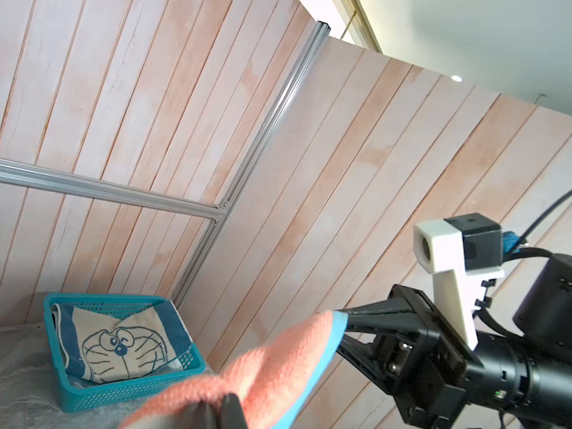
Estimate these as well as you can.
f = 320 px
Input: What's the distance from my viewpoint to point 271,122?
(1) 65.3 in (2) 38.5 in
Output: 2
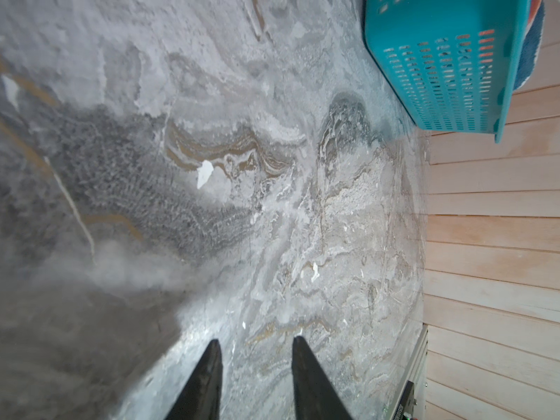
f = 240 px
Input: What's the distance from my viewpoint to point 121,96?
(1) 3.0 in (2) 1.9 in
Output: 1
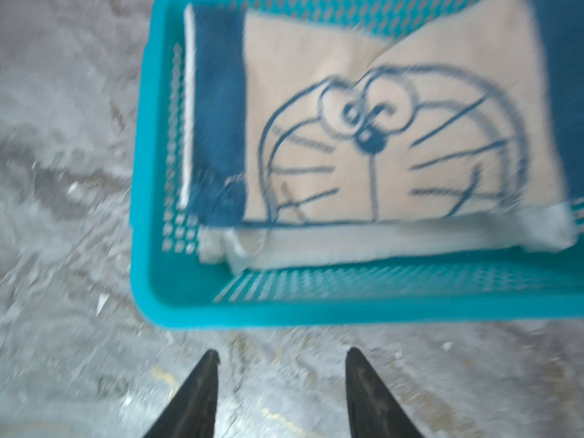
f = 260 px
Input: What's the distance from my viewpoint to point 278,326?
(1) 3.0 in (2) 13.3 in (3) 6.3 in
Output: 3
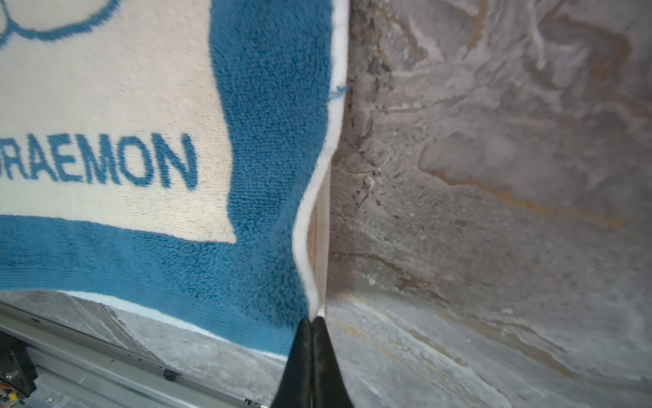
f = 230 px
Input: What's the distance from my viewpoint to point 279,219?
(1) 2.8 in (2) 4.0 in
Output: 2
